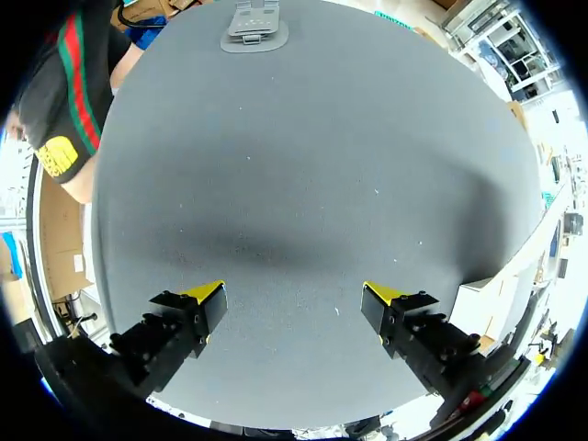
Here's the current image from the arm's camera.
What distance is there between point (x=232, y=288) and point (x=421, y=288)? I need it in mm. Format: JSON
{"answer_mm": 194}
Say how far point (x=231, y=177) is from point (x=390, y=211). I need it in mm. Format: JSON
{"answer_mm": 146}
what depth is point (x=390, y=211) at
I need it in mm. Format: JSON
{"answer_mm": 167}
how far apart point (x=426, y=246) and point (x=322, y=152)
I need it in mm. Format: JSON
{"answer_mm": 146}
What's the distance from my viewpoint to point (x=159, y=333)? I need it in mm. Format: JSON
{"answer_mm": 48}
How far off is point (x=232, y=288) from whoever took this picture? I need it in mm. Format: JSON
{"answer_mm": 153}
